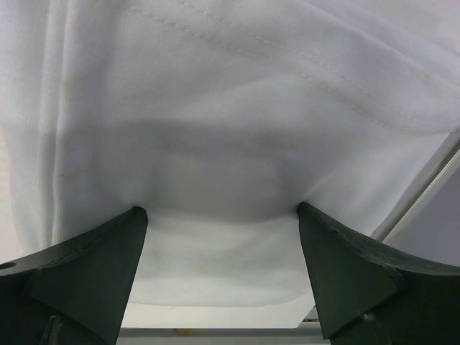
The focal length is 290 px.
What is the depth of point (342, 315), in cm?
9.0
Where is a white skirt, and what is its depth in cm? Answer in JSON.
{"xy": [230, 108], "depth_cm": 11.6}
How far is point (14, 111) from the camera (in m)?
0.11
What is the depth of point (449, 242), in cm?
22.6
